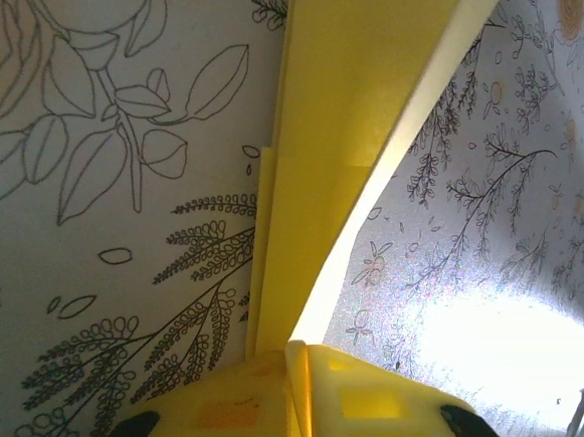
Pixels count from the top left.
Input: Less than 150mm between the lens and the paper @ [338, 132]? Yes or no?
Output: yes
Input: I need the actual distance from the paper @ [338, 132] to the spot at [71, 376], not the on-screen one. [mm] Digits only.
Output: 70
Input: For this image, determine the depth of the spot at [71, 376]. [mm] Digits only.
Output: 66
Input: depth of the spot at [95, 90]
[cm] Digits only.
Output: 6.5
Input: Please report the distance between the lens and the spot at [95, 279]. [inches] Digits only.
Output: 2.6
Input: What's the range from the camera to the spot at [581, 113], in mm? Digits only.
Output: 225
